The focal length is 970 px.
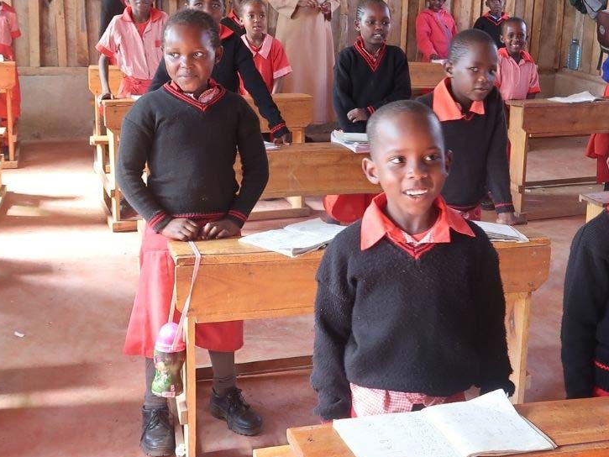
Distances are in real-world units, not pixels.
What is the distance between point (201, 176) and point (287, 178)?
1.90 metres

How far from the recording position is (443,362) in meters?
2.11

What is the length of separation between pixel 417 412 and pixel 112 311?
3115 millimetres

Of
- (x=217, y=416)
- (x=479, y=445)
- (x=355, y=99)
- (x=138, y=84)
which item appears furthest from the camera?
(x=138, y=84)

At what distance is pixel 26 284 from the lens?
5182 mm

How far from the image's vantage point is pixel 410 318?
6.84 ft

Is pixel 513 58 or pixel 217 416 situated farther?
pixel 513 58

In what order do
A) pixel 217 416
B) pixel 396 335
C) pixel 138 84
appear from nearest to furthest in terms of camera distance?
1. pixel 396 335
2. pixel 217 416
3. pixel 138 84

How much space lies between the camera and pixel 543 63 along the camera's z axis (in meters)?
10.8

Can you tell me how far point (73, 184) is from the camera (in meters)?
7.56

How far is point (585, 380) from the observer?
2331 millimetres

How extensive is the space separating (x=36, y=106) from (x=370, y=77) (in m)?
4.92

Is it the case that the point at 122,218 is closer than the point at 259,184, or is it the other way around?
the point at 259,184

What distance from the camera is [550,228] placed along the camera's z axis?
647 centimetres

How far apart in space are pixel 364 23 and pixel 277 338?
196 cm

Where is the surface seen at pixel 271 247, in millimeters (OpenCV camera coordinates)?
(-99, 58, 2985)

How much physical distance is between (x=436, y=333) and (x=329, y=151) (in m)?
3.02

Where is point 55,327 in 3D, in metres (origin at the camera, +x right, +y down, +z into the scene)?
(-1.14, 0.46, 4.58)

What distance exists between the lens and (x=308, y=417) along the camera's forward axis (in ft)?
11.9

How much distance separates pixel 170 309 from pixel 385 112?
1300 mm

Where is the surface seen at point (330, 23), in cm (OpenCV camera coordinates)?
(25, -194, 916)

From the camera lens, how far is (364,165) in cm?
228

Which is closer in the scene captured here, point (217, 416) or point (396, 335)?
point (396, 335)
